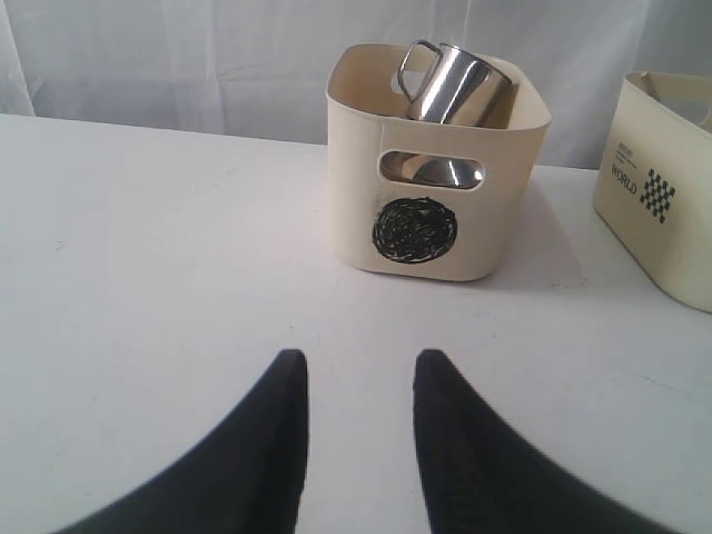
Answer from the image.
The spot at pixel <473, 416> — depth (cm)? No need to be exact. Don't use digits. Answer: nine centimetres
which one is more distant the spot at pixel <60, 387> or the spot at pixel <354, 494> Answer: the spot at pixel <60, 387>
Please compute the straight-line distance between the spot at pixel <473, 416> and the spot at pixel <60, 387>. In cm, please. No need to be exact. Don't use digits. Answer: thirty-three centimetres
From where the camera stands, is the spot at pixel <41, 381> or the spot at pixel <576, 503> closer? Answer: the spot at pixel <576, 503>
In this photo, does the spot at pixel <665, 450> lie less than 22 centimetres from the point the shot was taken from? Yes or no? Answer: no
If I drew a straight line from the spot at pixel <665, 450> to the spot at pixel <576, 503>, how long would it be (cm)? No need to be exact. Don't use digits. Answer: thirty-four centimetres
What's the depth to the spot at pixel <326, 426> (cm)? No need to be exact. Don't use digits. Answer: thirty-three centimetres
